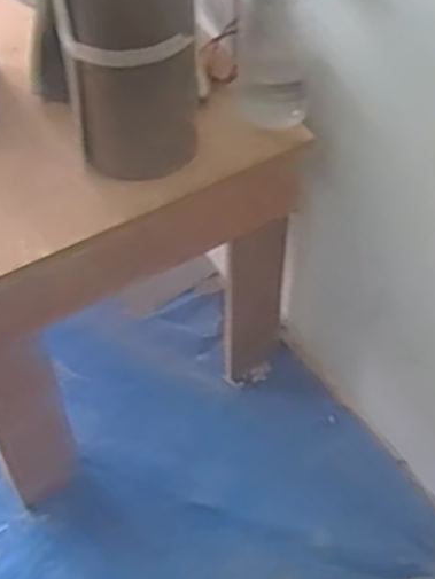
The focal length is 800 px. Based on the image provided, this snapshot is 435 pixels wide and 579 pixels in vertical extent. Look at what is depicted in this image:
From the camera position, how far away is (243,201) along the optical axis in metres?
1.177

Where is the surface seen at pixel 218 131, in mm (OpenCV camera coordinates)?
(3, -240, 1205)

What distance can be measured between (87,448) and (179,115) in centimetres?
67.6

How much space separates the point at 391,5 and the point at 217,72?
31.2 centimetres

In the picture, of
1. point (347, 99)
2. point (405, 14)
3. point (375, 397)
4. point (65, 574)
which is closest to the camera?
point (405, 14)

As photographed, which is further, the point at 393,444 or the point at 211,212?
the point at 393,444

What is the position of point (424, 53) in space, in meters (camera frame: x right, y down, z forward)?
(0.301, -0.346, 1.124)

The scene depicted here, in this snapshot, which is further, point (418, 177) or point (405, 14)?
point (418, 177)

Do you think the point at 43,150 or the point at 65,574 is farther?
the point at 65,574

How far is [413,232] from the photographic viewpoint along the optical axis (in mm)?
1353

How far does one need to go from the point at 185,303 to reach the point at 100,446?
1.218 feet

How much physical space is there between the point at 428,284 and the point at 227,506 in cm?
54.6

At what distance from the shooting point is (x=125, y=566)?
1445mm

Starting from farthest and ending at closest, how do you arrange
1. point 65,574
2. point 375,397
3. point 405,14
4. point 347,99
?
point 375,397 → point 65,574 → point 347,99 → point 405,14

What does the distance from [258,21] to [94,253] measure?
403 mm

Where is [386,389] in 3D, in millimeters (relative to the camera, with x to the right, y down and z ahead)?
(330, 195, 1548)

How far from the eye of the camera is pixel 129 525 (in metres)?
1.483

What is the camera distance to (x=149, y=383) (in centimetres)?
161.3

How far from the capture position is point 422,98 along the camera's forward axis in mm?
1179

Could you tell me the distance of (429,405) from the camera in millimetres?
1475

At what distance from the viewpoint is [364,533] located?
60.10 inches

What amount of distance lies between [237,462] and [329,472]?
18.7 cm

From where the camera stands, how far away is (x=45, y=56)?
1.167 m
